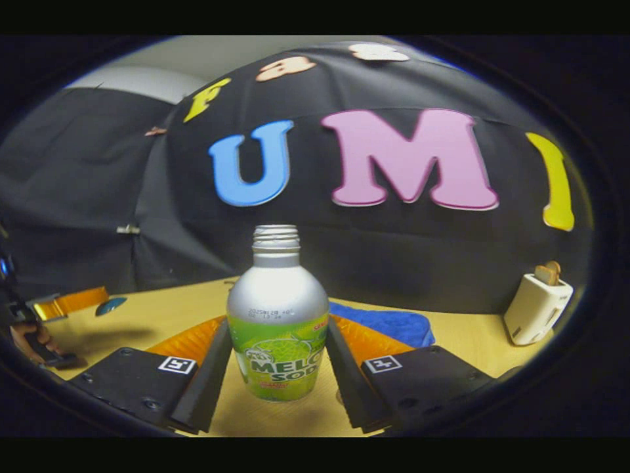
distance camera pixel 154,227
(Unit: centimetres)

approx. 55.2 cm

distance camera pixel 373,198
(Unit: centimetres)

approx. 40.6 cm

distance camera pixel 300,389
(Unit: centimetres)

approx. 12.6 cm

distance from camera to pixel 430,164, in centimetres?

approx. 34.4 cm

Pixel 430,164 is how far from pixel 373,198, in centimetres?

approx. 14.6 cm

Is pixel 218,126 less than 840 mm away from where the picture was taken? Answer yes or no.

yes

